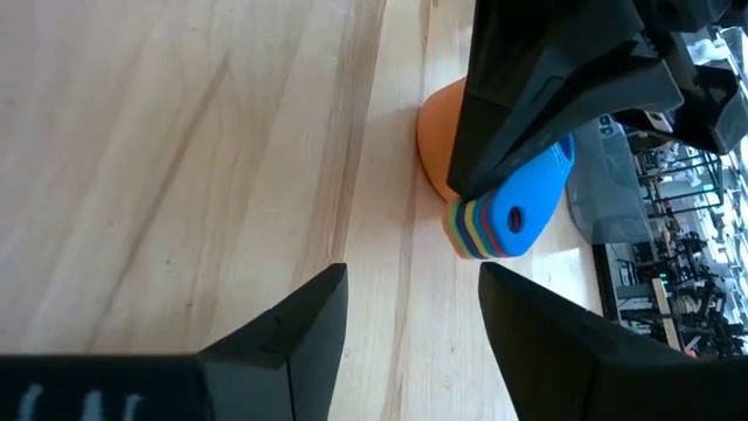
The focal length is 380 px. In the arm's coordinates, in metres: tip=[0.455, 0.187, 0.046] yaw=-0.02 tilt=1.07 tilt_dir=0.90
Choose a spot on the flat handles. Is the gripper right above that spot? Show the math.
Flat handles: pixel (503, 222)
Spot straight below the gripper: (311, 297)
Offset right in the image ≈ 0.037 m
Offset up in the image ≈ 0.025 m
Image right, in the arm's axes = (cos(yaw), sin(yaw)) = (cos(-0.02), sin(-0.02)) = (1.000, -0.020)
Image up, in the arm's axes = (-sin(yaw), cos(yaw)) = (0.020, 1.000)
Move = offset right × image right + offset up × image up = 0.037 × (1.000, -0.020) + 0.025 × (0.020, 1.000) = (0.037, 0.024) m
Goal = tip + move = (0.455, 0.187) + (0.037, 0.024) = (0.492, 0.211) m
Distance to move = √(0.037² + 0.024²) = 0.044 m
Lined up (within 0.02 m)? 0.044 ≥ 0.02, so no
